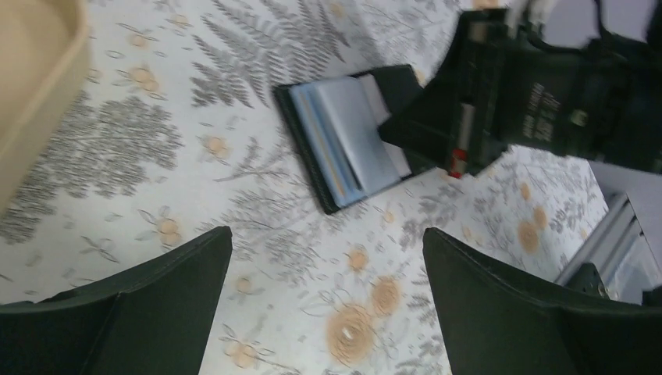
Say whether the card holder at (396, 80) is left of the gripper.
No.
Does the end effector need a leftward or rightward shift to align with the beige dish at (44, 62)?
Left.
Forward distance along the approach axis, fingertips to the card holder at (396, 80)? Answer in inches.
7.8 inches.
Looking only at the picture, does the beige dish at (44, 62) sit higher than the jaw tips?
Yes.
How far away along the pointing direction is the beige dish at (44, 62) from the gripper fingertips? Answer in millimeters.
86 millimeters.
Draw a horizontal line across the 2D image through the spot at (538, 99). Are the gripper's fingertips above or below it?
Below.
